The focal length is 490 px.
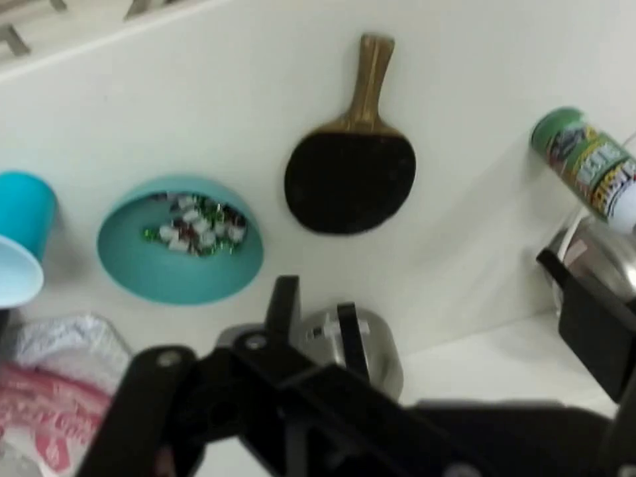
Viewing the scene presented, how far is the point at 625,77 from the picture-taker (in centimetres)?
50.8

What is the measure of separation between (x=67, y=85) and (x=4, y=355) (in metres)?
0.379

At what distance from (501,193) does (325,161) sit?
0.233m

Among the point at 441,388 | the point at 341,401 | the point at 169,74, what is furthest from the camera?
the point at 441,388

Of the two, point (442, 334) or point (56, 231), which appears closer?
point (56, 231)

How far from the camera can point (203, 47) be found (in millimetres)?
432

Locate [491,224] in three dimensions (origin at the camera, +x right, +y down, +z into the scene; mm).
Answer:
(229, -18, 630)

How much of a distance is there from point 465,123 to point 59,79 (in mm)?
394

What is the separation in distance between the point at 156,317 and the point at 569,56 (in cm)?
57.7

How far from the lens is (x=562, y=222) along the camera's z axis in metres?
0.646

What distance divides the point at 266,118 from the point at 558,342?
0.602 meters

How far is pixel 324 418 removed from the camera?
3.34 inches

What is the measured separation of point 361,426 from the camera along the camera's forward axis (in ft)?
0.266

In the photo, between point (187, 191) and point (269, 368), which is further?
point (187, 191)

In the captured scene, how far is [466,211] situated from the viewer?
607 millimetres

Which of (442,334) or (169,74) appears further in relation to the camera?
(442,334)

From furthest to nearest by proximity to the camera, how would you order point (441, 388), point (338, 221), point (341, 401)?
point (441, 388)
point (338, 221)
point (341, 401)

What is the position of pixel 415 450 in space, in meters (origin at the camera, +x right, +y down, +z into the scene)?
(0.015, 0.032, 0.073)

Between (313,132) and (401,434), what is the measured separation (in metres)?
0.445

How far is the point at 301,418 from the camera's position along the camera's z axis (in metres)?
0.092

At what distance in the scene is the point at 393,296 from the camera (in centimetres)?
69.8

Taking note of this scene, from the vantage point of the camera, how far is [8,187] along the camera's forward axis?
0.469m

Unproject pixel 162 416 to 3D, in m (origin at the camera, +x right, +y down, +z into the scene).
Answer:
(-0.029, 0.033, 0.091)
